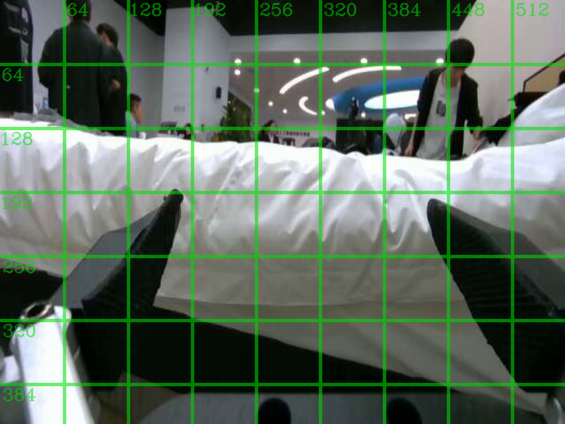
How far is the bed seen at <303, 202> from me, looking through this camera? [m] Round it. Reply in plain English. 0.40 m, roughly.
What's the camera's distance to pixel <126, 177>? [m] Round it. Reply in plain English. It's about 0.50 m away.
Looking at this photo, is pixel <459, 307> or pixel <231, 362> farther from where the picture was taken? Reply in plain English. It's pixel <231, 362>.
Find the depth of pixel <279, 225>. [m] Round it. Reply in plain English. Approximately 0.40 m.
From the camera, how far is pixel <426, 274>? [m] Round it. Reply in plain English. Estimated at 0.36 m.
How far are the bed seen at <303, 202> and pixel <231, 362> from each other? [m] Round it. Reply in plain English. Close to 0.26 m.
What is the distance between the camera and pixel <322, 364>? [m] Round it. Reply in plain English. The camera is 0.45 m from pixel <322, 364>.
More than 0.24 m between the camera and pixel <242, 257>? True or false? True.
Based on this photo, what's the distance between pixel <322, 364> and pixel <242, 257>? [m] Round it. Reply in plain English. Straight line: 0.18 m.
